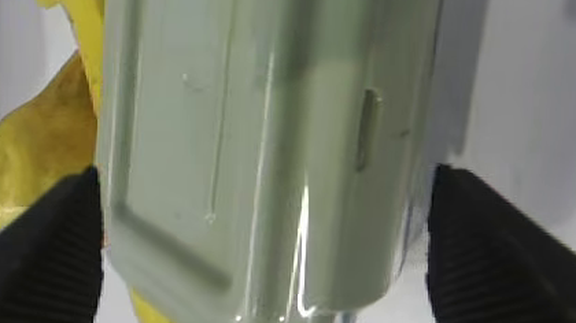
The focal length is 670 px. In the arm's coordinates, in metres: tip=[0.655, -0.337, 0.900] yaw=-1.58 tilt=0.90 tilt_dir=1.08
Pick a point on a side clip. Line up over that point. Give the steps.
Side clip: at (373, 127)
Spot straight below the gripper: (375, 184)
Offset right in the picture ≈ 0.000 m
Offset up in the picture ≈ 0.012 m
Picture right, in the arm's axes = (cos(yaw), sin(yaw)) = (cos(-1.58), sin(-1.58)) = (-0.009, -1.000)
Picture up, in the arm's axes = (-sin(yaw), cos(yaw)) = (1.000, -0.009)
Move = offset right × picture right + offset up × picture up = 0.000 × (-0.009, -1.000) + 0.012 × (1.000, -0.009) = (0.012, 0.000) m
New position = tip + move = (0.655, -0.337) + (0.012, 0.000) = (0.667, -0.337) m
Distance to move = √(0.012² + 0.000²) = 0.012 m
Lined up before moving (within 0.02 m)? 0.012 < 0.02, so yes
